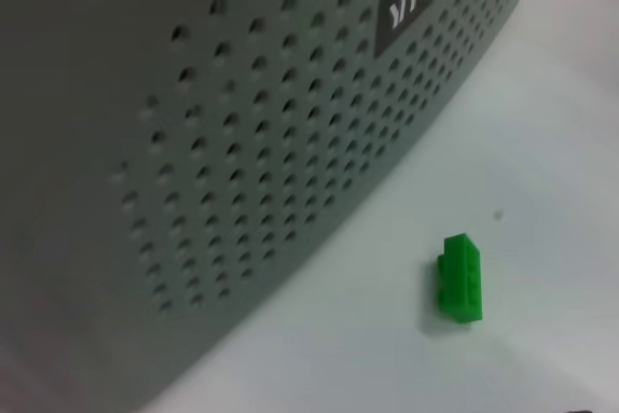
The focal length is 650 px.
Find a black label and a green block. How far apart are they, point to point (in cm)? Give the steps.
Black label: at (396, 15), depth ≈ 19.3 cm
Green block: at (458, 263), depth ≈ 25.6 cm
Difference across the image ≈ 7.9 cm
Depth difference = 25.6 - 19.3 = 6.3 cm
Total distance = √(difference across the image² + depth difference²) = √(7.9² + 6.3²) = 10.1 cm
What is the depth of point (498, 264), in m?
0.273
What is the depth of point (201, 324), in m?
0.211
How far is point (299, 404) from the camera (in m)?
0.235
